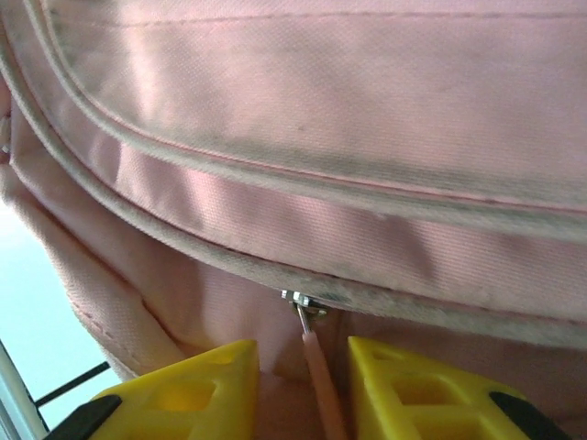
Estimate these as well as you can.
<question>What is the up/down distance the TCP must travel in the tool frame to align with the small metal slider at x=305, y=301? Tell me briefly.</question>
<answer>1.4 centimetres up in the wrist view.</answer>
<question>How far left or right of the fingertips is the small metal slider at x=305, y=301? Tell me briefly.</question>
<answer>Looks like 0.1 centimetres right.</answer>
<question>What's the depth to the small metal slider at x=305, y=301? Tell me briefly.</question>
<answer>I'd say 9.2 centimetres.</answer>
